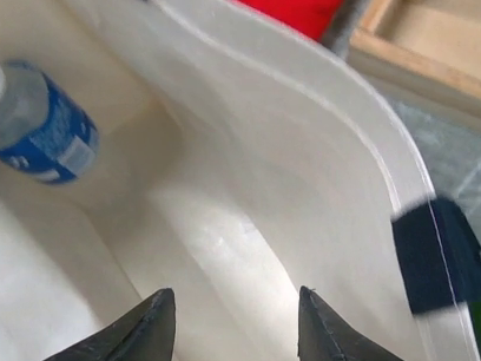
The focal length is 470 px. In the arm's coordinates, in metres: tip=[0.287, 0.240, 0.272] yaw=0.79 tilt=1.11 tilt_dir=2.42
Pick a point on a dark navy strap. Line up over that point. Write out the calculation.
Dark navy strap: pixel (439, 251)
Going straight down, the gripper lands at: (282, 331)
Error right in the picture ~ 0.067 m
Error up in the picture ~ 0.016 m
Picture right, in the arm's axes = (cos(yaw), sin(yaw)) = (cos(0.79), sin(0.79)) = (0.704, 0.710)
Picture up, in the arm's axes = (-sin(yaw), cos(yaw)) = (-0.710, 0.704)
Move = error right * picture right + error up * picture up = 0.067 * (0.704, 0.710) + 0.016 * (-0.710, 0.704) = (0.036, 0.059) m
Goal = tip + move = (0.287, 0.240) + (0.036, 0.059) = (0.323, 0.299) m
Distance to move = sqrt(0.036**2 + 0.059**2) = 0.069 m
Lined up before moving (within 0.02 m)? 0.069 >= 0.02, so no
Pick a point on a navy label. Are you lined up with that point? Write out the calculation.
Navy label: pixel (54, 153)
Going straight down, the gripper lands at: (282, 331)
Error right in the picture ~ -0.141 m
Error up in the picture ~ 0.110 m
Picture right, in the arm's axes = (cos(yaw), sin(yaw)) = (cos(0.79), sin(0.79)) = (0.704, 0.710)
Picture up, in the arm's axes = (-sin(yaw), cos(yaw)) = (-0.710, 0.704)
Move = error right * picture right + error up * picture up = -0.141 * (0.704, 0.710) + 0.110 * (-0.710, 0.704) = (-0.177, -0.023) m
Goal = tip + move = (0.287, 0.240) + (-0.177, -0.023) = (0.110, 0.217) m
Distance to move = sqrt((-0.177)**2 + (-0.023)**2) = 0.178 m
Lined up (within 0.02 m)? 0.178 >= 0.02, so no
